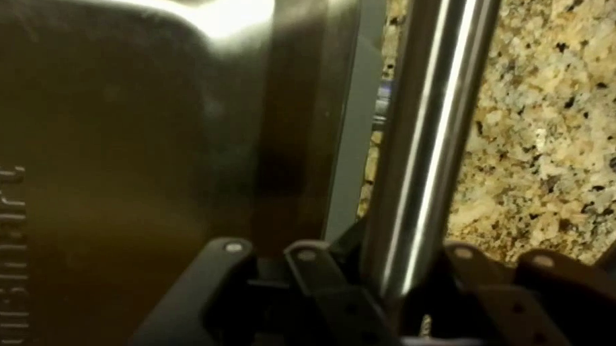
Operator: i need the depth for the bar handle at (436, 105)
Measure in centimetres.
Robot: 11.1 cm.
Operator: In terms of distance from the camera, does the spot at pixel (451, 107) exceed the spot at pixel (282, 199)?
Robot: No.
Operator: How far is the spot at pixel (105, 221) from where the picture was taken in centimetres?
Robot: 16.5 cm.
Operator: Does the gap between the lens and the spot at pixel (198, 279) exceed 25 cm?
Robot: No.
